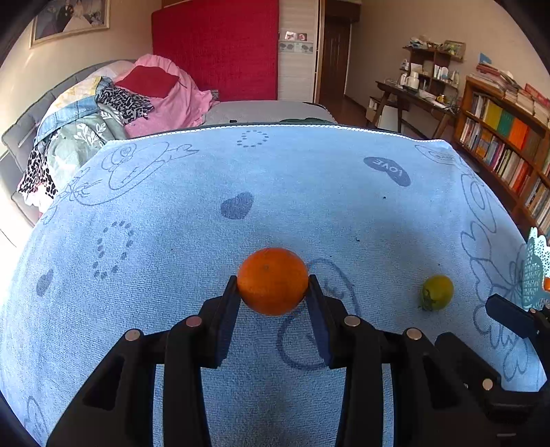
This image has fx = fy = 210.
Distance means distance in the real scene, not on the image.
Calculate the distance from the spot at [226, 85] to the spot at [187, 217].
285.6 cm

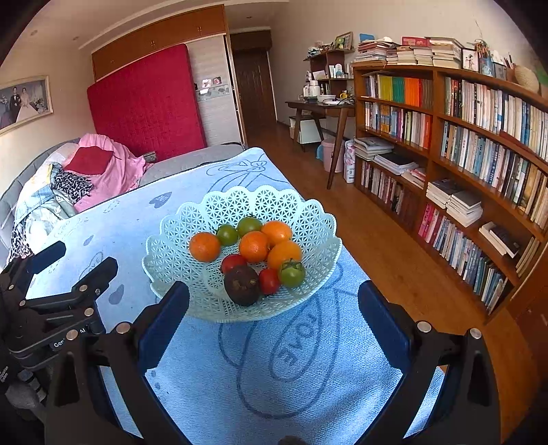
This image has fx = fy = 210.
Calculate the distance from the spot at [243, 394] to the spot at [125, 73].
368.7 cm

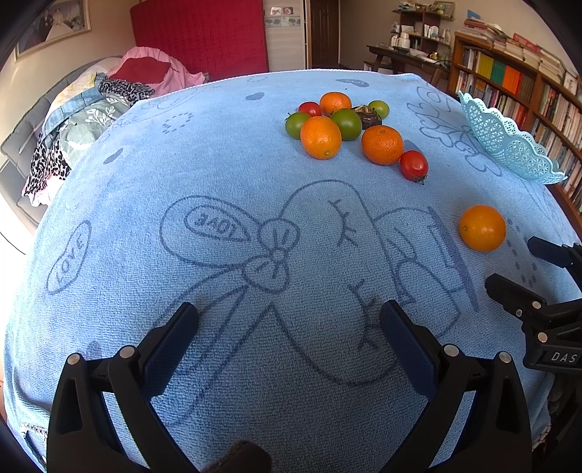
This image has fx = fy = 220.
Calculate the distance from the spot at [403, 341] to the spot at [239, 173].
16.8 cm

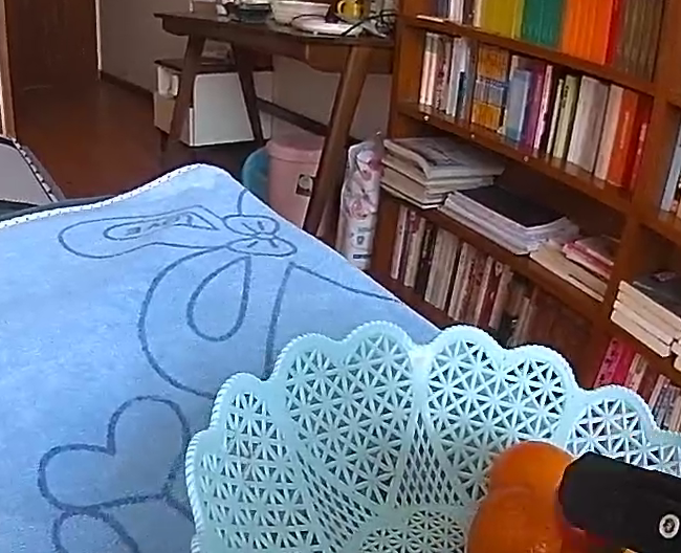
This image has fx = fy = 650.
Calculate the distance from the spot at [578, 44] to the spot at [174, 84].
202.2 cm

